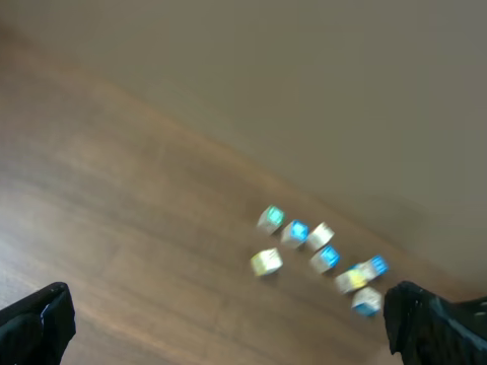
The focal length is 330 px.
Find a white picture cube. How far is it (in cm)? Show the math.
Position in the image: (267, 260)
Opposite edges: (253, 267), (280, 256)
Span in the image = √((280 - 253)² + (267 - 256)²) = 29 px
Physical span ≈ 4.6 cm
Distance from the camera = focal length × physical span / span in the image = 330 × 4.6 / 29 = 52.3 cm
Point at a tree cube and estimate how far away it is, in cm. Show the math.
Position in the image: (326, 259)
Opposite edges: (315, 269), (334, 251)
Span in the image = √((334 - 315)² + (269 - 251)²) = 26 px
Physical span ≈ 4.6 cm
Distance from the camera = focal length × physical span / span in the image = 330 × 4.6 / 26 = 58.4 cm
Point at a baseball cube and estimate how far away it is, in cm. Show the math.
Position in the image: (368, 298)
Opposite edges: (361, 314), (373, 289)
Span in the image = √((373 - 361)² + (314 - 289)²) = 28 px
Physical span ≈ 4.7 cm
Distance from the camera = focal length × physical span / span in the image = 330 × 4.7 / 28 = 55.4 cm
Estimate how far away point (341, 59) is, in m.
0.474
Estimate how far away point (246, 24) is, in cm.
47.5
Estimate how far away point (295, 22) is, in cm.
45.6
